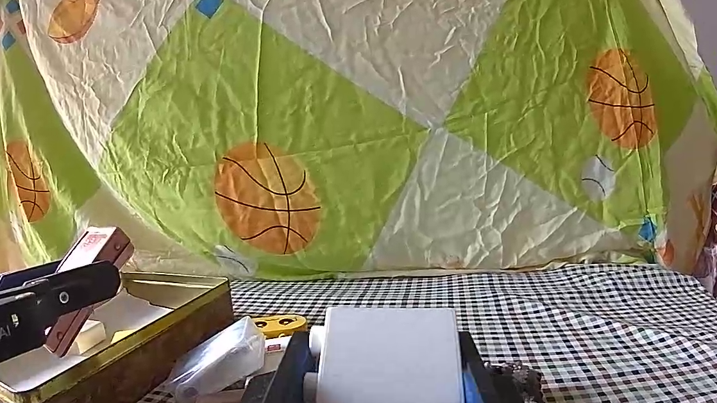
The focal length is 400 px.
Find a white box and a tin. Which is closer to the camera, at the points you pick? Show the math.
White box: at (390, 365), depth ≈ 9.9 cm
Tin: at (117, 370), depth ≈ 23.4 cm
Comparison: 9.9 < 23.4
Closer: white box
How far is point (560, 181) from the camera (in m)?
0.521
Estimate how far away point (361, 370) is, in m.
0.098
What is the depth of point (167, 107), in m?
0.505
